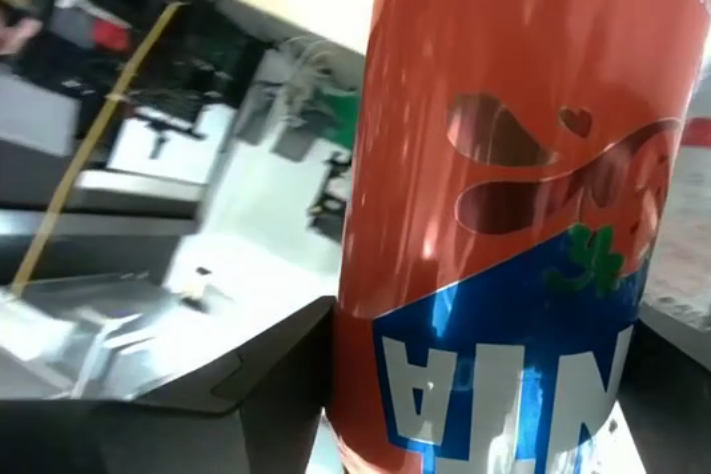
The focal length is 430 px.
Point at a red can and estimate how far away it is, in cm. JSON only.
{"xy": [526, 93], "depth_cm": 6.2}
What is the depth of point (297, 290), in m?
4.396
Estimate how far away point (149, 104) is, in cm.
241.0
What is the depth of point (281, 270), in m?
4.414
